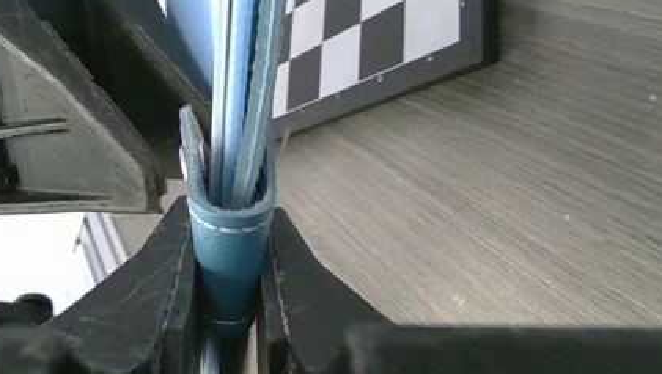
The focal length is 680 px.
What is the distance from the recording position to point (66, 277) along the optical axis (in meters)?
0.828

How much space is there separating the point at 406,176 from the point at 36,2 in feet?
0.670

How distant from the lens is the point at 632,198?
0.834 ft

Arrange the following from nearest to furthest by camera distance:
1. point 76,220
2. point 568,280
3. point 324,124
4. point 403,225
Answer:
1. point 568,280
2. point 403,225
3. point 324,124
4. point 76,220

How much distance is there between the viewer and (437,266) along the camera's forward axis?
1.065 ft

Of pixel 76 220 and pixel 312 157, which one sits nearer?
pixel 312 157

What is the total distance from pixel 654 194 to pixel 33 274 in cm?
74.4

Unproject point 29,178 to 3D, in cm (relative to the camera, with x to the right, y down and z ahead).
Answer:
(-9.1, -0.2, 19.6)

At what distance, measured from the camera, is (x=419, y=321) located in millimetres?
328

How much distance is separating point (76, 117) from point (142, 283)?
9.5 centimetres

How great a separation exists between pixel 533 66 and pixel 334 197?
143 mm

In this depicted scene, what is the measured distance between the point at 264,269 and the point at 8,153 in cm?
13.3

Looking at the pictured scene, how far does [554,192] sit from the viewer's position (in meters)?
0.281

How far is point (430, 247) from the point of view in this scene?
33.0cm

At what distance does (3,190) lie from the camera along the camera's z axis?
200 mm

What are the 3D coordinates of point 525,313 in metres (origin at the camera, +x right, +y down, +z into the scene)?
(0.075, 0.049, 0.282)

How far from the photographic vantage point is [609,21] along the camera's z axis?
274 mm

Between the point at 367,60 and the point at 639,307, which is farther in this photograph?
the point at 367,60

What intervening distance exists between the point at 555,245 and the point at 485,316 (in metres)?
0.048

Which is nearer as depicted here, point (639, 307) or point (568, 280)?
point (639, 307)

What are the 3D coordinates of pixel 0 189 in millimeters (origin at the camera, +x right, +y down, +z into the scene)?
(-101, 1, 198)

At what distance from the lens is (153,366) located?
6.2cm

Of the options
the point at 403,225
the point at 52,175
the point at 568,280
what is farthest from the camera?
the point at 403,225
